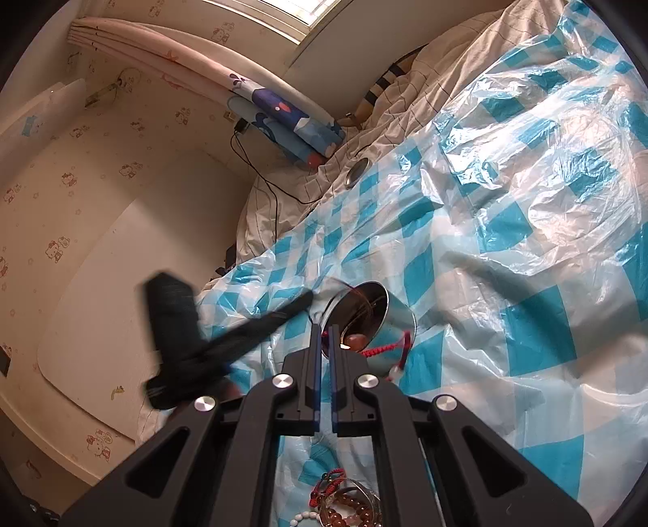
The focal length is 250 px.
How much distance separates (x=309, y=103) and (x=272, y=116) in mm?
148

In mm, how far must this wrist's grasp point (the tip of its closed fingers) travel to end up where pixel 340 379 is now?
46

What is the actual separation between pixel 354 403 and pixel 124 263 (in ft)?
3.40

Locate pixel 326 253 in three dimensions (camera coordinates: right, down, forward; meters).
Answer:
(0.002, -0.041, 0.547)

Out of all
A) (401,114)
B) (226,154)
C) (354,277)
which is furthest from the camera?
(226,154)

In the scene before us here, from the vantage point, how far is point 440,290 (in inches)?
8.49

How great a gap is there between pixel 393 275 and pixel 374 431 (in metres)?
0.26

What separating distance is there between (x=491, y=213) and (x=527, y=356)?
0.15 metres

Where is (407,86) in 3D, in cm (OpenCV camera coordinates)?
(26.0, -58.8, 60.1)

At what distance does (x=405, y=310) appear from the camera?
0.25 meters

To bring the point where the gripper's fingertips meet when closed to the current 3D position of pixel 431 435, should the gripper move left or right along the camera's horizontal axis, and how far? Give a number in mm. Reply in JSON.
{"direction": "right", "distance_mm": 32}

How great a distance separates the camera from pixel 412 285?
27.6cm

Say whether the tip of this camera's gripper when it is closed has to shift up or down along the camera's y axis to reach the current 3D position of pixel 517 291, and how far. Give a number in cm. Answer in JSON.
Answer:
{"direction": "up", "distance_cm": 2.2}

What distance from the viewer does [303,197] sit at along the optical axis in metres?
0.85

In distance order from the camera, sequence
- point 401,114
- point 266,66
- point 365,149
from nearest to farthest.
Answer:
point 401,114
point 365,149
point 266,66

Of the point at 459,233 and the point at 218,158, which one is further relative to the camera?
the point at 218,158

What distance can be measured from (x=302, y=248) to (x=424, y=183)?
15.91 inches

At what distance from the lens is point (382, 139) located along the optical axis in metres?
0.60

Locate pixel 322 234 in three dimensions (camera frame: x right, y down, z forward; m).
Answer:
(-0.007, -0.090, 0.593)

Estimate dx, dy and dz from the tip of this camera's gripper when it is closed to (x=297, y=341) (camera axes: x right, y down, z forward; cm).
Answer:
(-4.5, 7.1, 24.7)

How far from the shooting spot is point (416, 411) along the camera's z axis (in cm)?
6.9

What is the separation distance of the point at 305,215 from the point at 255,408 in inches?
30.24

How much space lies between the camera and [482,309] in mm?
170

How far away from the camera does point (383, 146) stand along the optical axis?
58.3cm

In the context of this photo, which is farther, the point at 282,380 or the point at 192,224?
the point at 192,224

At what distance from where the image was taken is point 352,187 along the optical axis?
642 mm

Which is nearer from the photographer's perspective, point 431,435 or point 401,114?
point 431,435
